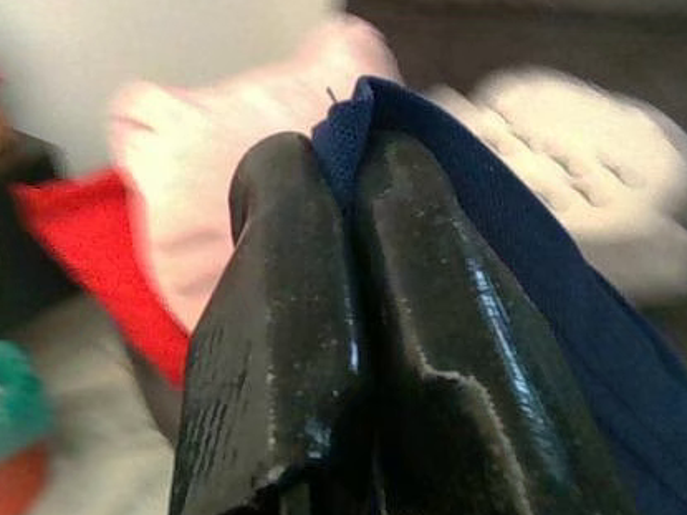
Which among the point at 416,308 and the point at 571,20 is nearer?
the point at 416,308

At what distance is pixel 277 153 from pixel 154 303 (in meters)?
0.68

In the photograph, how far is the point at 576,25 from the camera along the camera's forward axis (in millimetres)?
821

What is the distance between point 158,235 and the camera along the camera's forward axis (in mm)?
624

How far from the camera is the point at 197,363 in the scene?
0.219 ft

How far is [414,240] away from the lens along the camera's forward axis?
0.215 feet

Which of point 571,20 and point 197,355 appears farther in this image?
point 571,20

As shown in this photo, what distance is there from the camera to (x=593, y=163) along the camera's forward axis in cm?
56.0

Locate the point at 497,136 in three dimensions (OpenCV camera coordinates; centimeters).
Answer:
(14.2, -11.3, 62.9)

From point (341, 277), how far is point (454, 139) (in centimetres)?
4.3

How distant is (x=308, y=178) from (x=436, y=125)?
28mm

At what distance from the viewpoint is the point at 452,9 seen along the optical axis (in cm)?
83.4

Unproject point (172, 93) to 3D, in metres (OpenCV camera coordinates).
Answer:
(-0.172, -0.165, 0.658)

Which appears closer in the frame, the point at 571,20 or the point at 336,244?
the point at 336,244

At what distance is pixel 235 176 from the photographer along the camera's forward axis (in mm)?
84

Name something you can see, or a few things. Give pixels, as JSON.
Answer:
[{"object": "pink cushion", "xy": [240, 144]}]

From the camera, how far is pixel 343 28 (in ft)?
2.44
